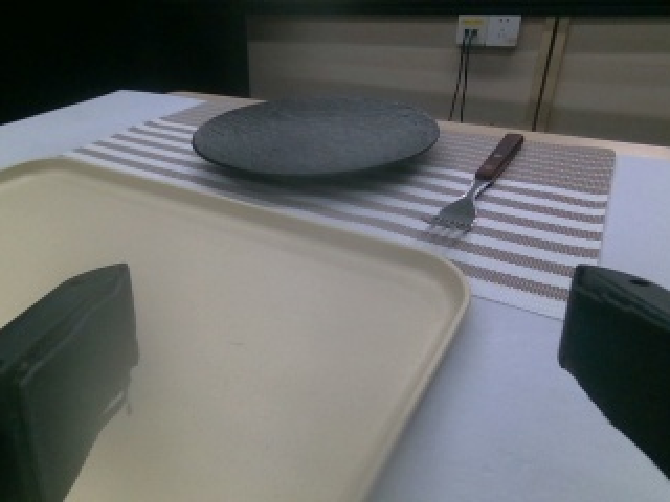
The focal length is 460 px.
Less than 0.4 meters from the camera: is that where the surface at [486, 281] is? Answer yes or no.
Yes

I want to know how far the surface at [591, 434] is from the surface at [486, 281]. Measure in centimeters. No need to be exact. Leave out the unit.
9

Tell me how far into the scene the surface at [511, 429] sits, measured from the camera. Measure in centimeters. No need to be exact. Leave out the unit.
16

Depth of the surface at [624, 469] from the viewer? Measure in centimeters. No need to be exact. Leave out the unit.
15

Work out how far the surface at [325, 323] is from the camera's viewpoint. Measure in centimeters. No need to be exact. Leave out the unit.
21

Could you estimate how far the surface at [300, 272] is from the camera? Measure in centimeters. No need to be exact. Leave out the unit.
24

